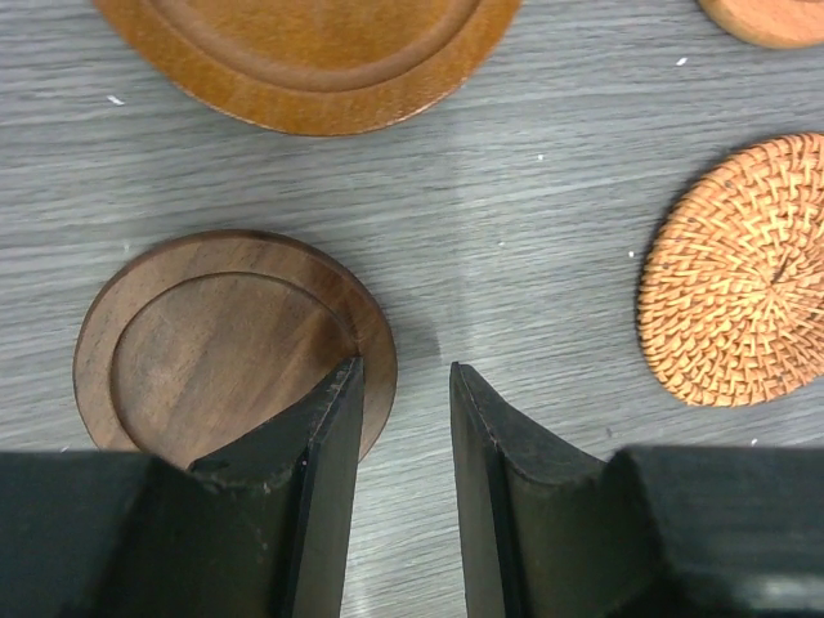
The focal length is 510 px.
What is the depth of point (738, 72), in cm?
15.1
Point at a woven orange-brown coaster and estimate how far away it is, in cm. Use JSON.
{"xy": [730, 303], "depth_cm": 17.2}
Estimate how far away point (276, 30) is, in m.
0.115
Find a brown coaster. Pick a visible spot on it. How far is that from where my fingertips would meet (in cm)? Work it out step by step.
Where the fingertips would meet: at (404, 368), depth ≈ 14.9 cm
Brown coaster: at (219, 327), depth ≈ 13.6 cm
Ahead = object depth − fingertip depth = 13.6 − 14.9 = -1.3 cm
Right of the fingertips ≈ -5.0 cm
Down from the fingertips ≈ -1.2 cm
Total distance = √(ahead² + right² + down²) = √((-1.3)² + (-5.0)² + (-1.2)²) = 5.3 cm
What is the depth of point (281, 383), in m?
0.145
